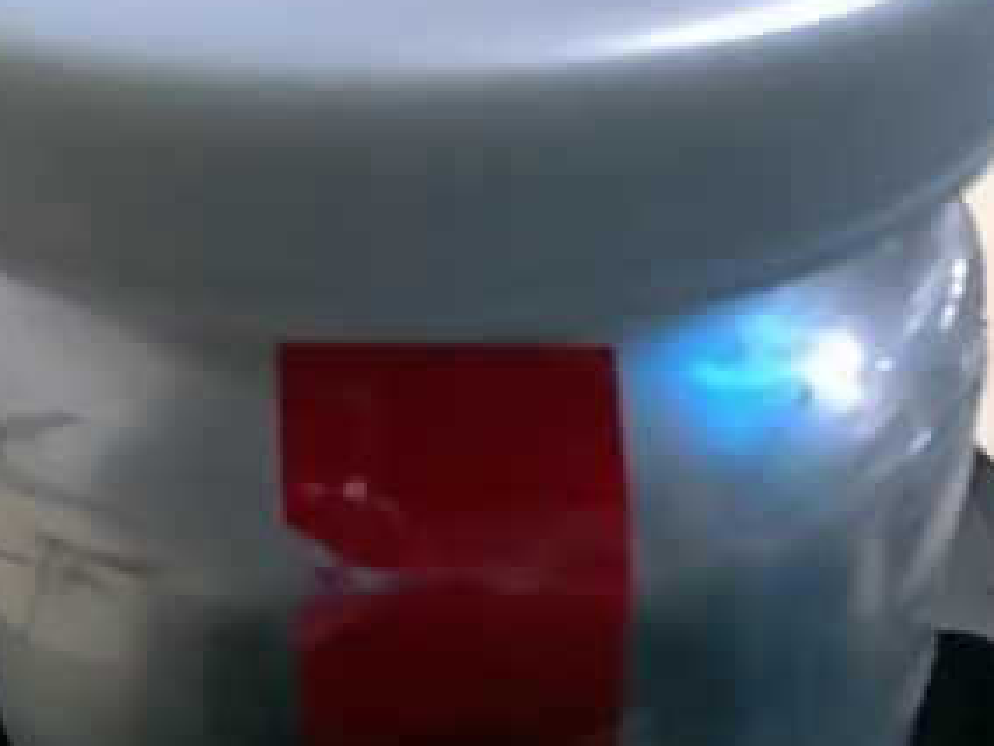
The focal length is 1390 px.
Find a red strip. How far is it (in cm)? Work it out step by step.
Location: (460, 471)
Endpoints: (302, 612), (628, 612)
Apparent size = 628 - 302 = 326 px
Real size: about 1.5 cm
Distance from the camera = focal length * real size / apparent size = 1390 * 1.5 / 326 = 6.4 cm
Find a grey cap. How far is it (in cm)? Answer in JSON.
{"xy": [449, 33], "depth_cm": 5.5}
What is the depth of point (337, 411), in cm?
6.1
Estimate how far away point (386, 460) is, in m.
0.06
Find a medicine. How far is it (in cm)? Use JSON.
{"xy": [428, 152], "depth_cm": 5.4}
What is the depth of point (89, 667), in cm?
7.1
